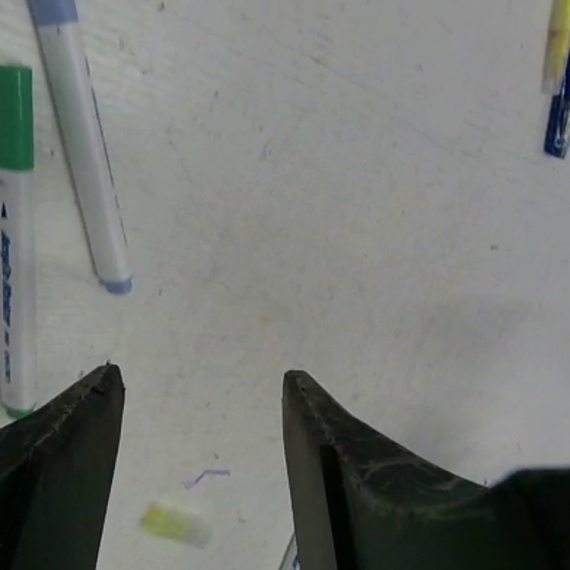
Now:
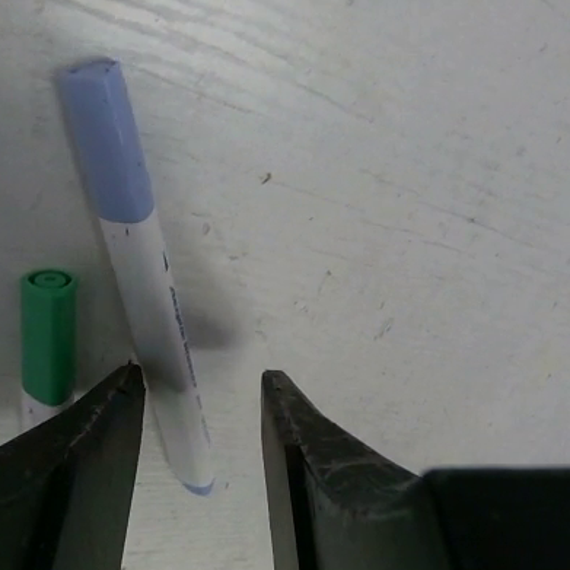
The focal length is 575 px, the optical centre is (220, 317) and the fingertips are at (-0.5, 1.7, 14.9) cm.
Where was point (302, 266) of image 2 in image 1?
[196, 86]
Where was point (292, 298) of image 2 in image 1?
[191, 114]
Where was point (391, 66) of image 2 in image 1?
out of view
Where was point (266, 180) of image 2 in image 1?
[161, 8]
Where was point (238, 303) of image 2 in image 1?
[151, 114]
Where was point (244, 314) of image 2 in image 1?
[156, 124]
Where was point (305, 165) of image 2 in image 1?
out of view
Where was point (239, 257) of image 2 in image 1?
[148, 72]
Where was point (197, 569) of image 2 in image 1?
[143, 383]
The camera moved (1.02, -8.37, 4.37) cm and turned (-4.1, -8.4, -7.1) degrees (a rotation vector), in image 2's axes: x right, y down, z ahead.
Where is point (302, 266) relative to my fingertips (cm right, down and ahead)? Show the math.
In image 1: (196, 86)
Lens distortion: small
Without the rotation = (196, 86) rotated by (4.1, 8.4, 7.1) degrees = (314, 39)
Shift in y = 39 - 266 = -227 px
Pixels from centre = 39 - 317 = -278 px
Depth = (focal length * move down - pixels from centre * move ahead) / shift = (575 * (-8.37) - (-278) * 4.37) / (-227) = (-4812.75 - (-1214.86)) / (-227) = -3597.89 / (-227) = 15.8 cm
Right of the camera = (x - centre x) * depth / focal length = (302 - 220) * 15.8 / 575 = 2.3 cm
Down from the camera = (y - centre y) * depth / focal length = (266 - 317) * 15.8 / 575 = -1.4 cm
From the fingertips = (right, down, depth) - fingertips = (2.3, -1.4, 15.8) - (-0.5, 1.7, 14.9) = (2.8, -3.1, 0.9) cm
Between the fingers? no
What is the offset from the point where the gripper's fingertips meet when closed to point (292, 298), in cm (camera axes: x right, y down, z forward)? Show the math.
In image 1: (191, 114)
Lens distortion: small
Without the rotation = (191, 114) rotated by (4.1, 8.4, 7.1) degrees = (305, 68)
Shift in y = 68 - 298 = -230 px
Pixels from centre = 68 - 317 = -249 px
Depth = (focal length * move down - pixels from centre * move ahead) / shift = (575 * (-8.37) - (-249) * 4.37) / (-230) = (-4812.75 - (-1088.13)) / (-230) = -3724.62 / (-230) = 16.2 cm
Right of the camera = (x - centre x) * depth / focal length = (292 - 220) * 16.2 / 575 = 2.0 cm
Down from the camera = (y - centre y) * depth / focal length = (298 - 317) * 16.2 / 575 = -0.5 cm
From the fingertips = (right, down, depth) - fingertips = (2.0, -0.5, 16.2) - (-0.5, 1.7, 14.9) = (2.5, -2.2, 1.3) cm
Between the fingers? no
